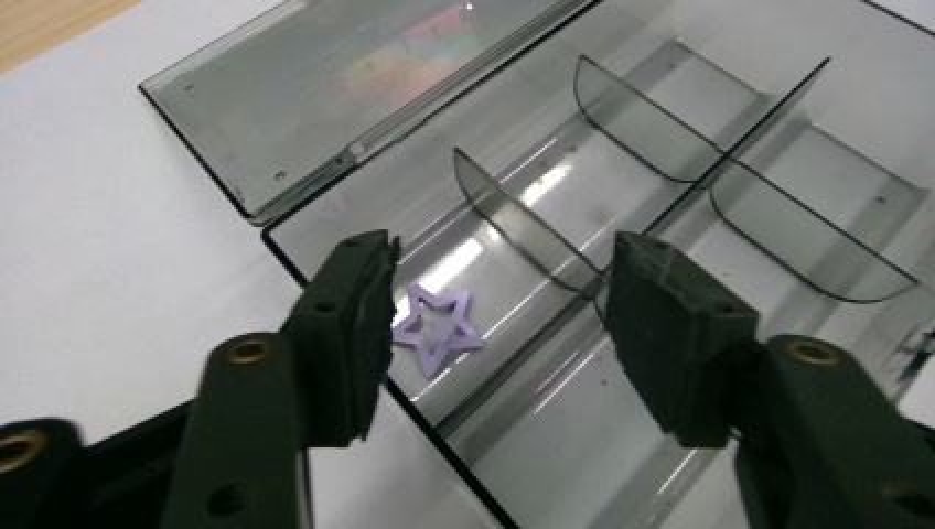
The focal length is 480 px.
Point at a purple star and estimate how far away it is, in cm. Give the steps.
Pixel: (461, 340)
Edges: (411, 285), (453, 352)
Span in the image = sqrt((453 - 411)**2 + (352 - 285)**2) = 79 px
Actual span ~ 2.6 cm
Distance = focal length * actual span / span in the image = 480 * 2.6 / 79 = 15.8 cm
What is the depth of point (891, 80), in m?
0.193
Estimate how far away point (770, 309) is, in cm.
15.1
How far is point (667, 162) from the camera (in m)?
0.170
